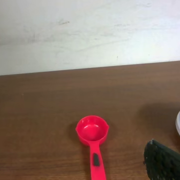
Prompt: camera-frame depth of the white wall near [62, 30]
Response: ~547 mm

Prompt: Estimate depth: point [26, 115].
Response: ~384 mm

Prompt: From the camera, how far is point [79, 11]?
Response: ~525 mm

